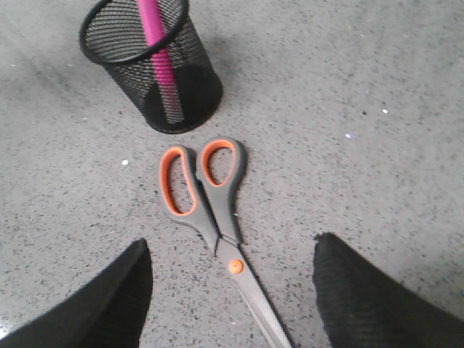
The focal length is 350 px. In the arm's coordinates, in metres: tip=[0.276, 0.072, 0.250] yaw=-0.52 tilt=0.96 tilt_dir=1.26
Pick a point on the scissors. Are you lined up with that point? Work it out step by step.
Scissors: at (210, 215)
Where the gripper would land if lowered straight down: (302, 325)
Gap right in the image ≈ -0.057 m
Gap up in the image ≈ 0.080 m
Image right, in the arm's axes = (cos(yaw), sin(yaw)) = (cos(-0.52), sin(-0.52)) = (0.868, -0.497)
Image up, in the arm's axes = (-sin(yaw), cos(yaw)) = (0.497, 0.868)
Move = gap right × image right + gap up × image up = -0.057 × (0.868, -0.497) + 0.080 × (0.497, 0.868) = (-0.010, 0.098) m
Target = tip + move = (0.276, 0.072) + (-0.010, 0.098) = (0.266, 0.170) m
Distance to move = √((-0.010)² + 0.098²) = 0.099 m
Lined up (within 0.02 m)? 0.099 ≥ 0.02, so no
